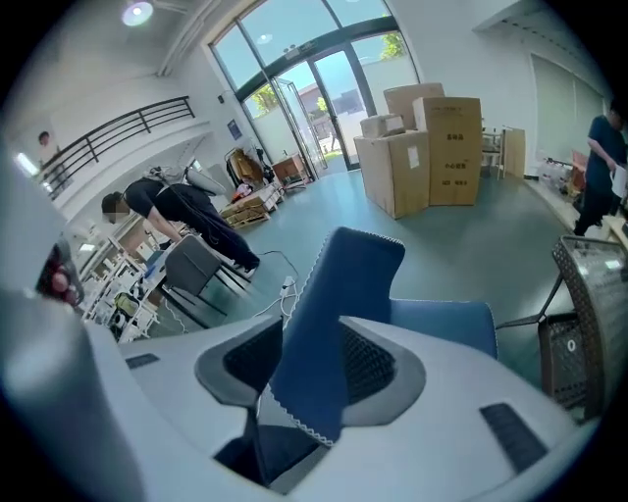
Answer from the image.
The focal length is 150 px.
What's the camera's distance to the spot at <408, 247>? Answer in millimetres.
Roughly 1175 millimetres.

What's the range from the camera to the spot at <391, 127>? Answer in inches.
Roughly 40.9 inches.

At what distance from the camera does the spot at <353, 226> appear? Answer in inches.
Roughly 65.4 inches.

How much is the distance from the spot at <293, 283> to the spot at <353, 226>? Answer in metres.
Roughly 0.922 metres.

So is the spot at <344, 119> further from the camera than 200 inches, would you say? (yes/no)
No.

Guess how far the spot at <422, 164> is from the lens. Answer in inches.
Roughly 43.8 inches.

